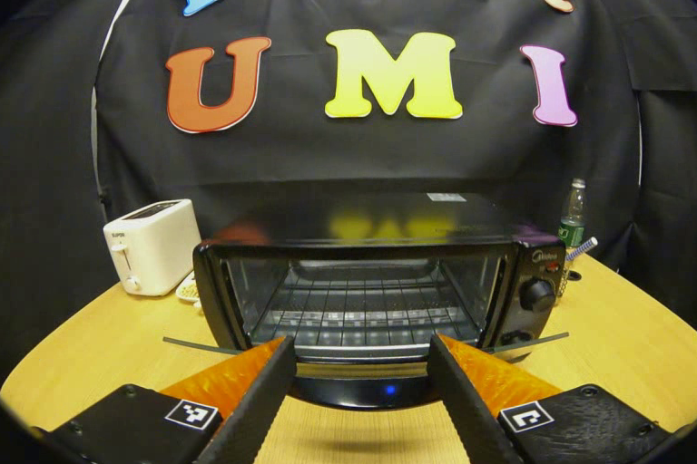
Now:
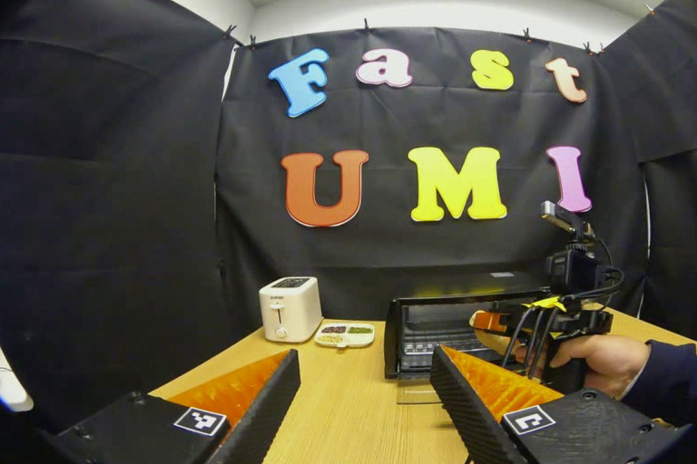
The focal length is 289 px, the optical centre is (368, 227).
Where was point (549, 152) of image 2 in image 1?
[524, 50]
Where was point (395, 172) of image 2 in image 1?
[306, 59]
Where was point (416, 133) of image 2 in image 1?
[340, 16]
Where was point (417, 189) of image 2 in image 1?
[334, 77]
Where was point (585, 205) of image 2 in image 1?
[569, 119]
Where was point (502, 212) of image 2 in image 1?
[455, 111]
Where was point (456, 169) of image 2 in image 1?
[393, 54]
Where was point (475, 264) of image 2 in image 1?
[416, 178]
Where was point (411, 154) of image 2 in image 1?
[330, 37]
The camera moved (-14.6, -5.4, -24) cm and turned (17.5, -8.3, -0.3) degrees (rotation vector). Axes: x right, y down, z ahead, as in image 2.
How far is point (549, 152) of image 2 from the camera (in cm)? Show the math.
Match in image 1: (524, 50)
Lens distortion: too large to triangulate
Depth ~ 87.3 cm
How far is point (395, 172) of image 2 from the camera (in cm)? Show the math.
Match in image 1: (306, 59)
Lens distortion: too large to triangulate
Depth ~ 94.1 cm
